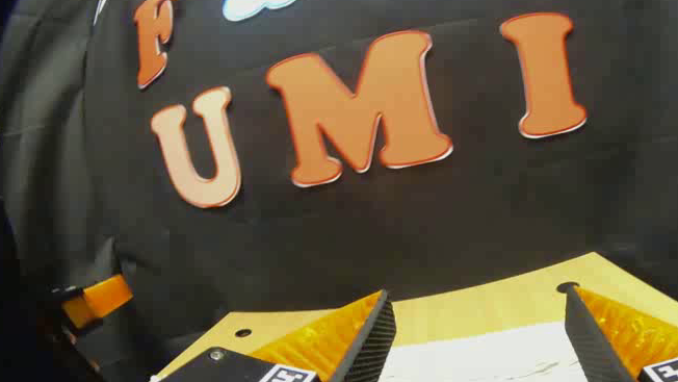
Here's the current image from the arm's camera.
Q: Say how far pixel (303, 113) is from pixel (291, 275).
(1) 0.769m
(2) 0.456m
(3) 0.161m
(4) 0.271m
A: 2
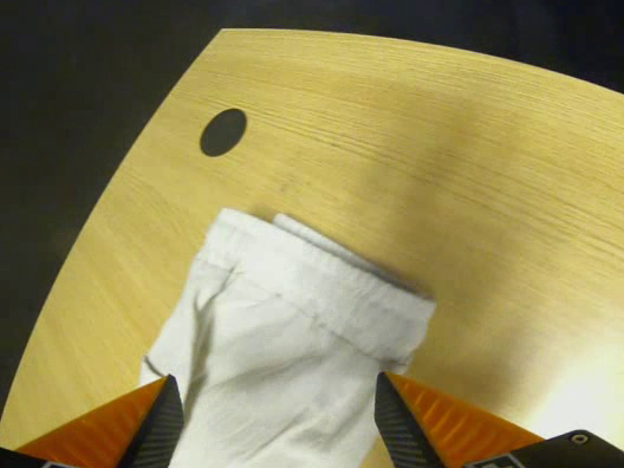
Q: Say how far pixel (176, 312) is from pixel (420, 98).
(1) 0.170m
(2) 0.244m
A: 2
